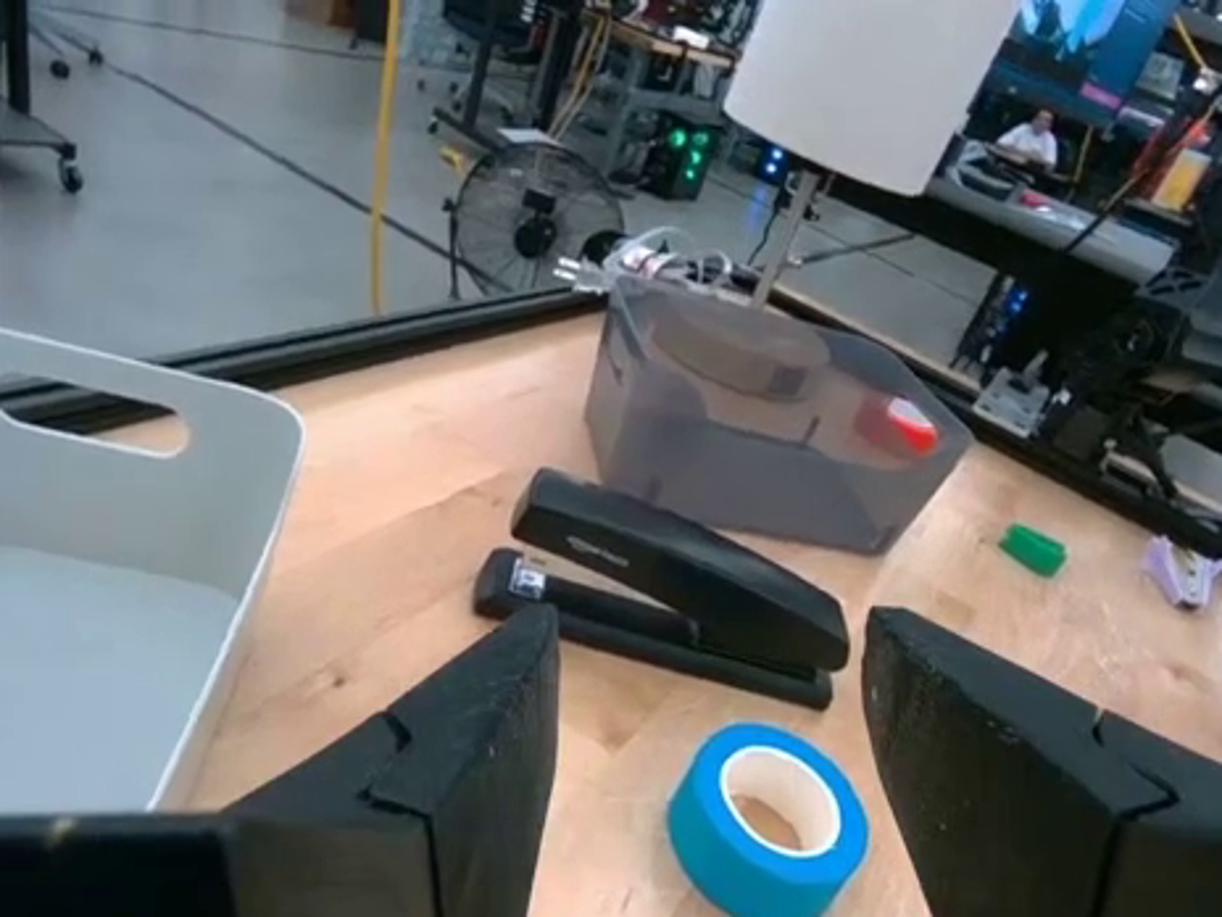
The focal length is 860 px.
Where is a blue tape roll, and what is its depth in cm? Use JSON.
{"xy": [772, 884], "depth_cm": 25.5}
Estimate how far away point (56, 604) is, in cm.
28.0
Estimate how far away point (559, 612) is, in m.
0.345
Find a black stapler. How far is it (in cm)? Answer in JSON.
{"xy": [743, 631], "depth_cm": 34.7}
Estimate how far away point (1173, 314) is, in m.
0.634
